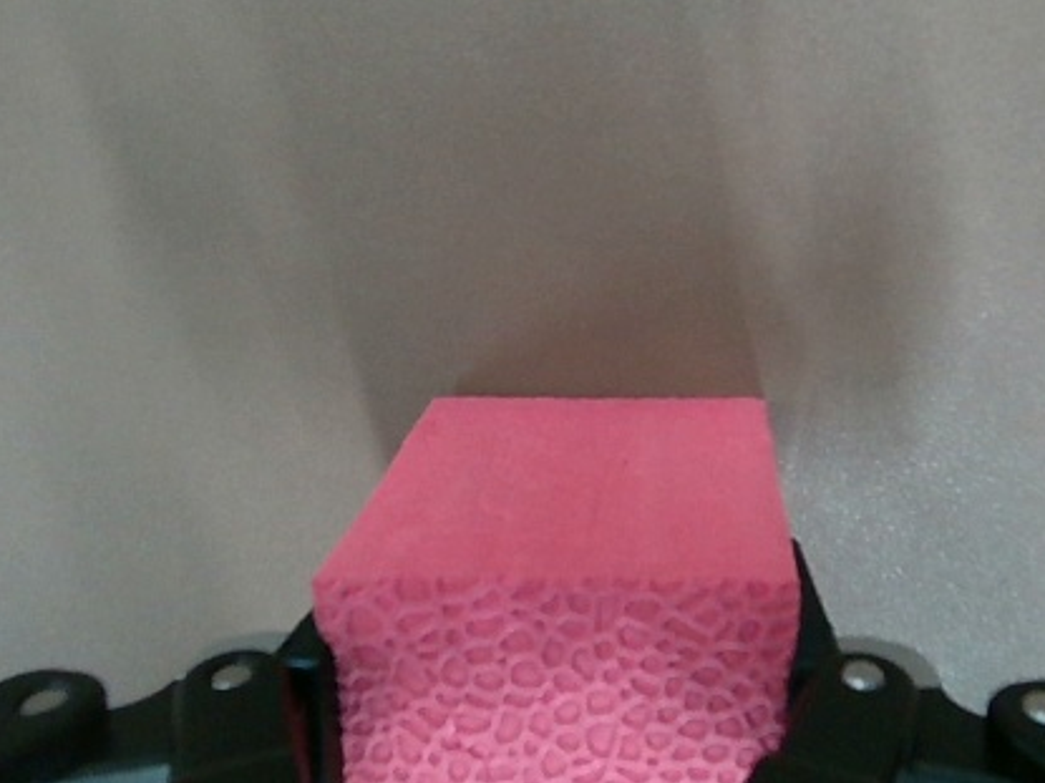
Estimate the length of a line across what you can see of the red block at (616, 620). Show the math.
True size ≈ 5.8 cm
Edges: (318, 620), (796, 620)
Size in pixels = 796 − 318 = 478 px
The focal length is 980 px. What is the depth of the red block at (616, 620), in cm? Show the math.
Depth = focal length × true size / size in pixels = 980 × 5.8 / 478 = 11.9 cm
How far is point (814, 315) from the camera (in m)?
0.167
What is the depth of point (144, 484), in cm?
18.6
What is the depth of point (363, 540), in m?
0.126
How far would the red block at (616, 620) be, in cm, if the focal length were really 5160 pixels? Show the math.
Depth = focal length × true size / size in pixels = 5160 × 5.8 / 478 = 62.6 cm
